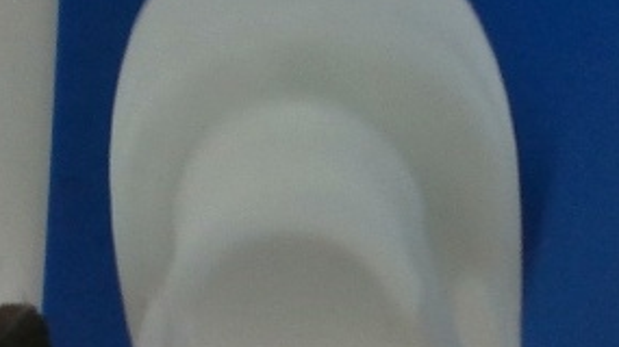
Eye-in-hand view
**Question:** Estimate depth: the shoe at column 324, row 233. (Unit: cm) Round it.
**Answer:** 13

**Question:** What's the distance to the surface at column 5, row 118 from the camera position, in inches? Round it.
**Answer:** 5

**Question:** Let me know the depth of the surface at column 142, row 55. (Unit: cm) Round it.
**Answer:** 13

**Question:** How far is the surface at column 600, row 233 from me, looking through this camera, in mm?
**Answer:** 145

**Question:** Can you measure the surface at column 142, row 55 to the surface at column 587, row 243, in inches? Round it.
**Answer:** 3

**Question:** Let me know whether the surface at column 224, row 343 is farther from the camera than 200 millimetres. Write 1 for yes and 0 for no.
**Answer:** 0

